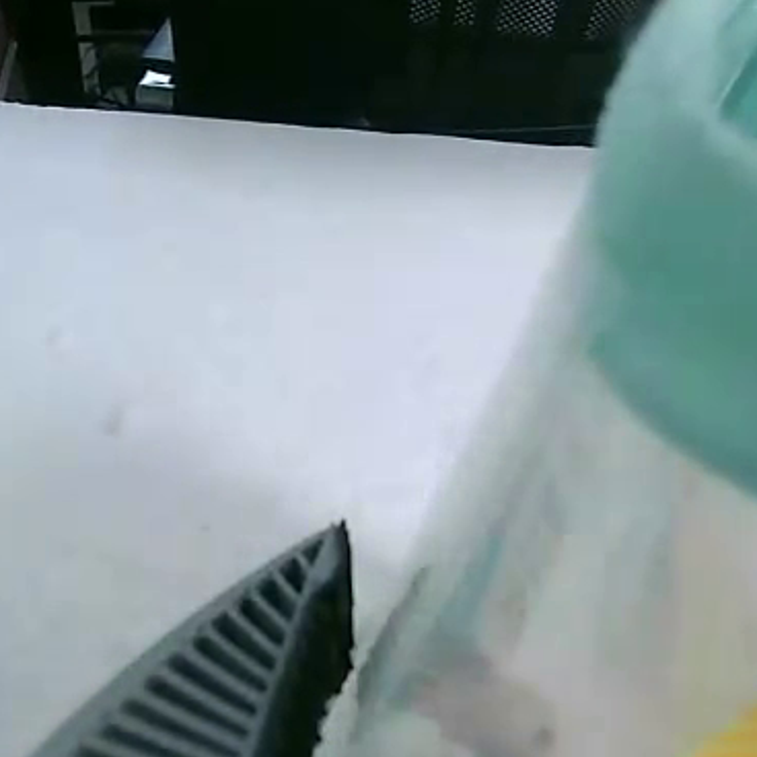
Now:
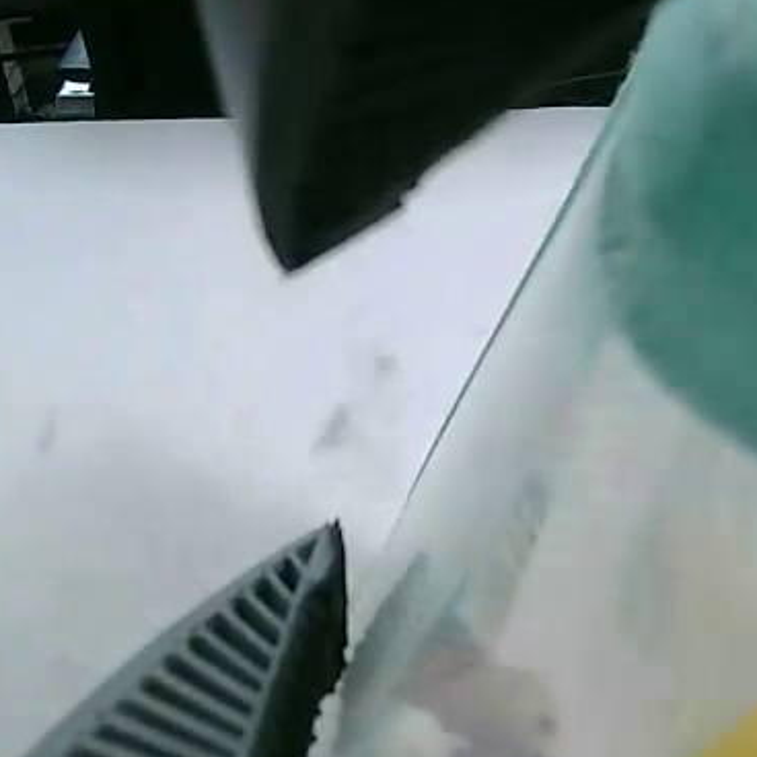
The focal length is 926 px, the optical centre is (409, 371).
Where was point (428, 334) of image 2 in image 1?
[478, 358]
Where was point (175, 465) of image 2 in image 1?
[221, 460]
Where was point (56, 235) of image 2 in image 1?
[127, 223]
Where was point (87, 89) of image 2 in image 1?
[168, 81]
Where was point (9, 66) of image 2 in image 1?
[84, 48]
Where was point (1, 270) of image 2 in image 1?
[71, 251]
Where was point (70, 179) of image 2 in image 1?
[146, 170]
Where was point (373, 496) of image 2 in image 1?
[409, 512]
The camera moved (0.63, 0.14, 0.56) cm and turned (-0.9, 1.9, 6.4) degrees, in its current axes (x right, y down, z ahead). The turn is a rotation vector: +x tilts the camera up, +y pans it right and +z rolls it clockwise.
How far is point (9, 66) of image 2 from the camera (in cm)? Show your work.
Same point in image 1: (84, 48)
Lens distortion: small
With the camera's turn undone = (84, 48) rotated by (0.9, -1.9, -6.4) degrees = (12, 68)
Shift in x = 12 - 9 = 3 px, too small to triangulate
Estimated depth ≈ 148.9 cm
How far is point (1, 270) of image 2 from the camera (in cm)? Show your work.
Same point in image 1: (71, 251)
Lens distortion: small
With the camera's turn undone = (71, 251) rotated by (0.9, -1.9, -6.4) degrees = (23, 275)
Shift in x = 23 - 1 = 22 px
Pixels from centre = 23 - 409 = -386 px
Depth = (focal length * move right - pixels from centre * move ahead) / shift = (926 * 0.63 - (-386) * 0.56) / 22 = (583.38 - (-216.16)) / 22 = 799.54 / 22 = 36.3 cm
